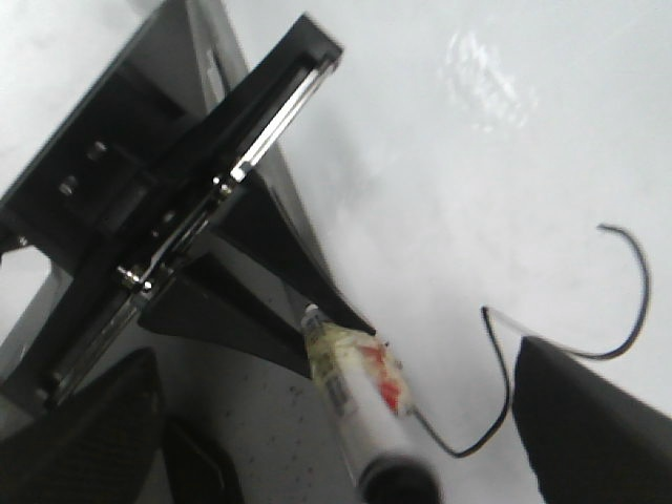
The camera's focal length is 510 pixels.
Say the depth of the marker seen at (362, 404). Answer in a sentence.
From where the picture was taken, the marker seen at (362, 404) is about 120 mm away.

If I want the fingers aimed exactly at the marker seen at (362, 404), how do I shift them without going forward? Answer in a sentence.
You point straight at the marker seen at (362, 404) after moving 5 mm to the right and 7 mm down.

